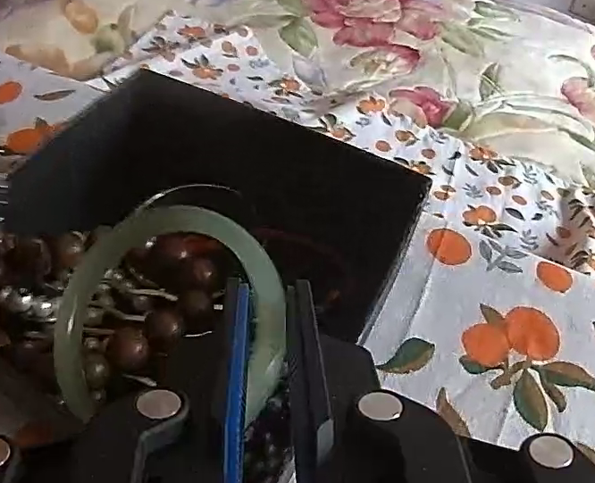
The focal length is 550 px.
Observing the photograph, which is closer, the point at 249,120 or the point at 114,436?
the point at 114,436

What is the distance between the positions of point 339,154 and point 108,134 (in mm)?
92

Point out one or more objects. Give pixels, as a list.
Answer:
- green bangle (180, 226)

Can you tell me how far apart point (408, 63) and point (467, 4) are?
316 mm

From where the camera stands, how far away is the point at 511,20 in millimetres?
1013

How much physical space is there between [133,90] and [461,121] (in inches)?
25.26

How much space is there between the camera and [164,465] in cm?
7.5

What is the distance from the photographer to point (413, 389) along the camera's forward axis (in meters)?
0.196

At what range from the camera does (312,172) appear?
0.667 feet

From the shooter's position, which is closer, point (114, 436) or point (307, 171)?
point (114, 436)

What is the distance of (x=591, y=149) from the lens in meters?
0.761

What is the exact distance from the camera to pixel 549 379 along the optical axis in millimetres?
201

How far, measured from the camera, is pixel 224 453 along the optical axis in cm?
7.8

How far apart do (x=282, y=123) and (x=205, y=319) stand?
7.5cm

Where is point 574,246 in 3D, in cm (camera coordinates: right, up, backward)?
(31.6, -1.5, -57.5)

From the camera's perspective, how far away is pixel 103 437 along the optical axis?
0.240 ft

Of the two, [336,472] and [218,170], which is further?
[218,170]

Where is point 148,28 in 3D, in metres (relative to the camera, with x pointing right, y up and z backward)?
(-0.242, 0.344, -0.825)
